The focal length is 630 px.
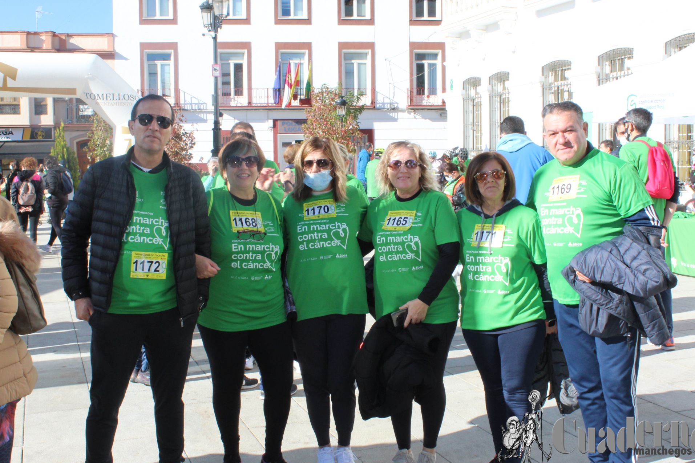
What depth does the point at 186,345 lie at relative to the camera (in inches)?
125

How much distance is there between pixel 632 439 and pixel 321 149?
6.96 ft

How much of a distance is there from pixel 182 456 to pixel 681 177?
11.6 metres

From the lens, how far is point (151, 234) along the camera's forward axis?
303 cm

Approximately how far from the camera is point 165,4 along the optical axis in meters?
28.2

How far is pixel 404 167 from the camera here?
335 centimetres

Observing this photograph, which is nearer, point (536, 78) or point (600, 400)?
point (600, 400)

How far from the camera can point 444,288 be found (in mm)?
3302

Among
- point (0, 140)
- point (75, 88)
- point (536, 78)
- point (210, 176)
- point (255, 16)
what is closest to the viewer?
point (210, 176)

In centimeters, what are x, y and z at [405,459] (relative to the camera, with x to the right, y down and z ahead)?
(31, 120, 334)

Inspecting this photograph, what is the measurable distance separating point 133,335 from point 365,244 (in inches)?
51.5

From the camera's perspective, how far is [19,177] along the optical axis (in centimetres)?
1338

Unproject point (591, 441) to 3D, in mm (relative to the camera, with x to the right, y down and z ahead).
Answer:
(1214, 1045, 3130)

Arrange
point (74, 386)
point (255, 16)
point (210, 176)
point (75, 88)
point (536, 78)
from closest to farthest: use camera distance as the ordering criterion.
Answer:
point (74, 386), point (210, 176), point (75, 88), point (536, 78), point (255, 16)

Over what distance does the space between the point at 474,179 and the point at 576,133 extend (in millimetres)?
552

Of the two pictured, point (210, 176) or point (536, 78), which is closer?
point (210, 176)

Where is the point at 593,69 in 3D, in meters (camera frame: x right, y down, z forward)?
(5.23, -3.44, 13.34)

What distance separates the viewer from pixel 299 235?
3.41m

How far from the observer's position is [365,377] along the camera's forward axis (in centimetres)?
321

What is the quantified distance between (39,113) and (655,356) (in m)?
38.7

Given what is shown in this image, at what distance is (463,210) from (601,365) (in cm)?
103

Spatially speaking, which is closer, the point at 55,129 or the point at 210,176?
the point at 210,176

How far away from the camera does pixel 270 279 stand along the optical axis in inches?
130
